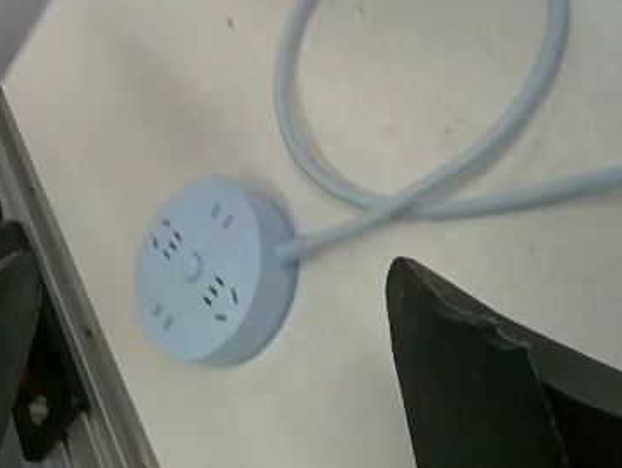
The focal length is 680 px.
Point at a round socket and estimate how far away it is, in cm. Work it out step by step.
Pixel: (210, 269)
Opposite edges: (187, 360), (245, 187)
Apparent size = √((245 − 187)² + (360 − 187)²) = 182 px
Real size ≈ 9.6 cm
Distance from the camera = focal length × real size / apparent size = 680 × 9.6 / 182 = 35.9 cm
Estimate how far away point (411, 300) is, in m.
0.134
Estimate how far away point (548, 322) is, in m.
0.260
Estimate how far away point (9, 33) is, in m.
0.712
